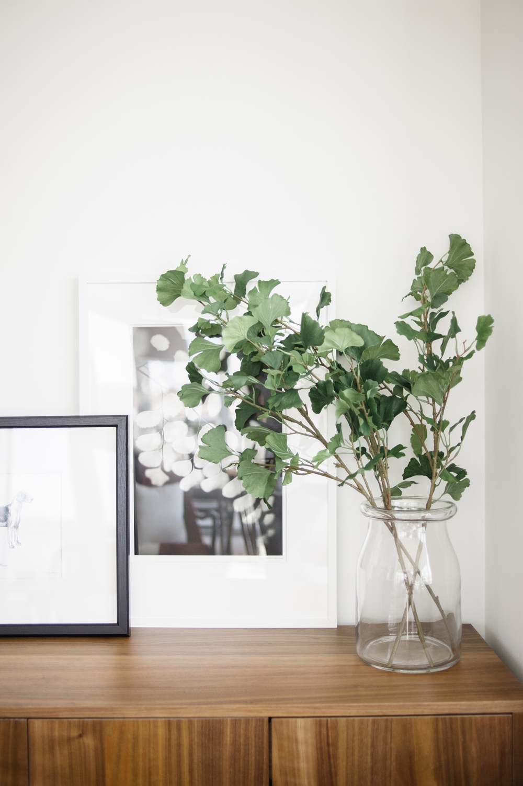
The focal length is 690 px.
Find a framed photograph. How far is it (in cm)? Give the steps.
Position in the image: (196, 495)
Endpoints: (106, 283), (271, 625)
Size in pixels = sqrt((271 - 106)**2 + (625 - 283)**2) = 380 px
True size ~ 63.3 cm
Depth = focal length * true size / size in pixels = 690 * 63.3 / 380 = 114.9 cm
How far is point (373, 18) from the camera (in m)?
1.163
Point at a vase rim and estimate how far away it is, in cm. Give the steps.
Position in the image: (410, 510)
Endpoints: (361, 510), (457, 509)
Size in pixels = sqrt((457 - 361)**2 + (510 - 509)**2) = 96 px
True size ~ 14.1 cm
Depth = focal length * true size / size in pixels = 690 * 14.1 / 96 = 101.3 cm
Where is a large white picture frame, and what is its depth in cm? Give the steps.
Position in the image: (209, 575)
Endpoints: (105, 283), (277, 625)
Size in pixels = sqrt((277 - 105)**2 + (625 - 283)**2) = 383 px
True size ~ 63.5 cm
Depth = focal length * true size / size in pixels = 690 * 63.5 / 383 = 114.4 cm
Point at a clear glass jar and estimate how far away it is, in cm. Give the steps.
Position in the image: (408, 588)
Endpoints: (408, 497), (410, 671)
Size in pixels = sqrt((410 - 408)**2 + (671 - 497)**2) = 174 px
True size ~ 25.7 cm
Depth = focal length * true size / size in pixels = 690 * 25.7 / 174 = 101.9 cm
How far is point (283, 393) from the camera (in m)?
1.005
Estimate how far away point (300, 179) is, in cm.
117.1
